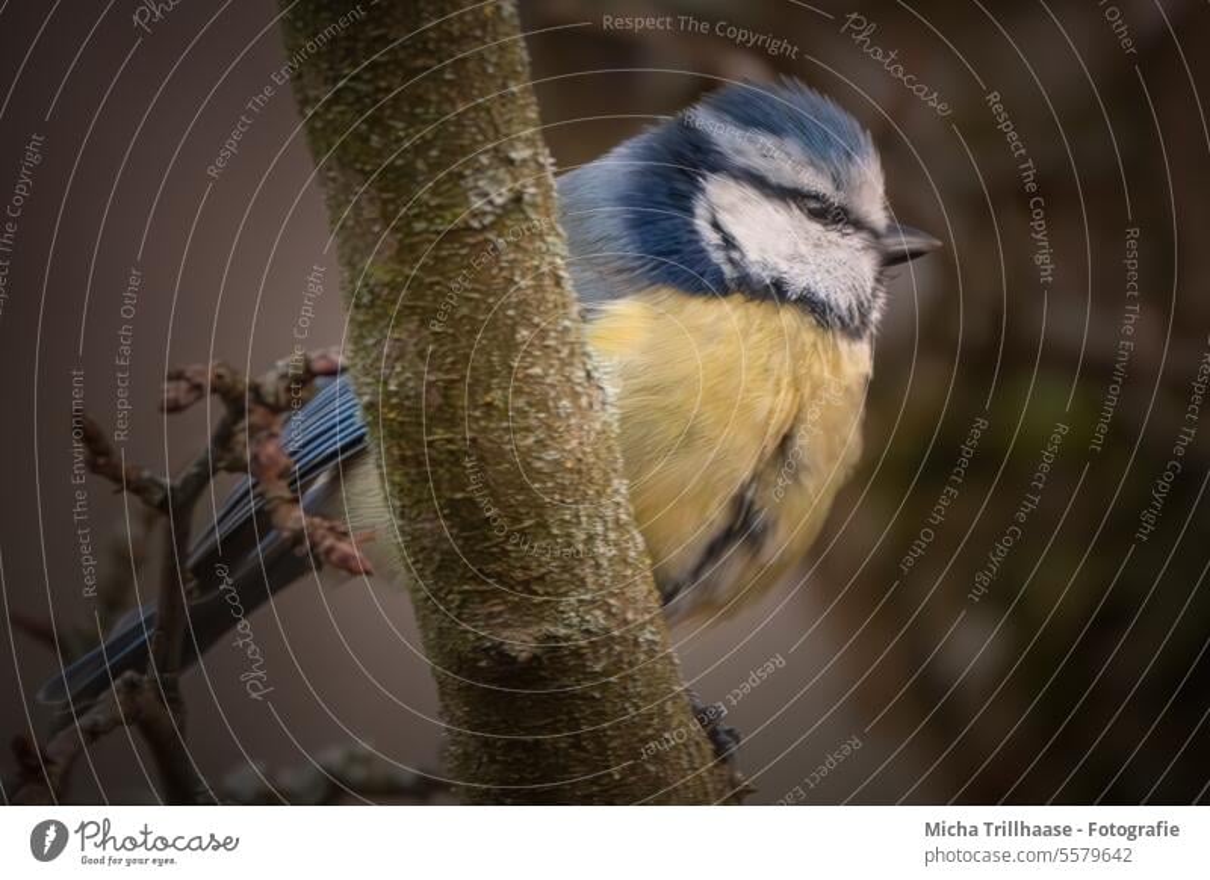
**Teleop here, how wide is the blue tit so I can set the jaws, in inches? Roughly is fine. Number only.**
2

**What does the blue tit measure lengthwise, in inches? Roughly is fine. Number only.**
4

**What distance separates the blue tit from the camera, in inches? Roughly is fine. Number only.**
8

